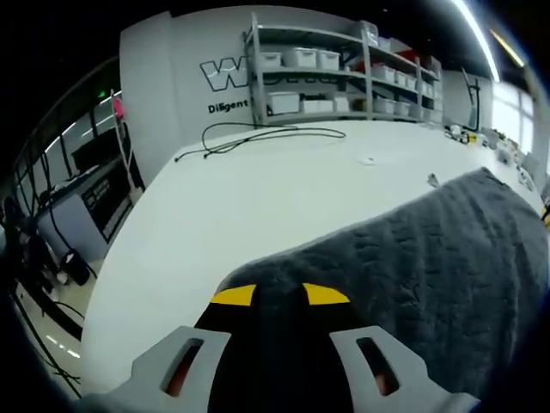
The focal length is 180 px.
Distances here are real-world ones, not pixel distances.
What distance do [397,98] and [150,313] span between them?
14.320ft

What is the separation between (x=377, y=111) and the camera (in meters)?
2.41

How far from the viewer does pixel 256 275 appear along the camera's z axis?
129mm

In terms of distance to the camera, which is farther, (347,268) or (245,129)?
(245,129)

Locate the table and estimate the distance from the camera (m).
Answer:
[258, 197], 0.259 m

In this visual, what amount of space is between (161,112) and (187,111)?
0.38 m

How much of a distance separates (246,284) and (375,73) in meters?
3.26

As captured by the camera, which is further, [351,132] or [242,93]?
[242,93]

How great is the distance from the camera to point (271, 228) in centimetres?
19.9

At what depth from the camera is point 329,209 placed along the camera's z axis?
21.6 cm

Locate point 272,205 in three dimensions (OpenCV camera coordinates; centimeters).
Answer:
(-0.6, 0.2, 23.8)

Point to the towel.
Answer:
[430, 274]

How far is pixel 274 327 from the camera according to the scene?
9.0 centimetres

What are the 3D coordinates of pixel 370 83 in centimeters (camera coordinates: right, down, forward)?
(126.0, -161.8, 180.6)

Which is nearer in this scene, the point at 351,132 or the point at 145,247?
the point at 145,247

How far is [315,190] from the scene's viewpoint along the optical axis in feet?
0.85

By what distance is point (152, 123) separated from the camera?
1.73 meters

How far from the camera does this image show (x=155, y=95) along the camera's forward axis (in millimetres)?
1568

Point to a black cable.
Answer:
(258, 138)

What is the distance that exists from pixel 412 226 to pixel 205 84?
2598mm
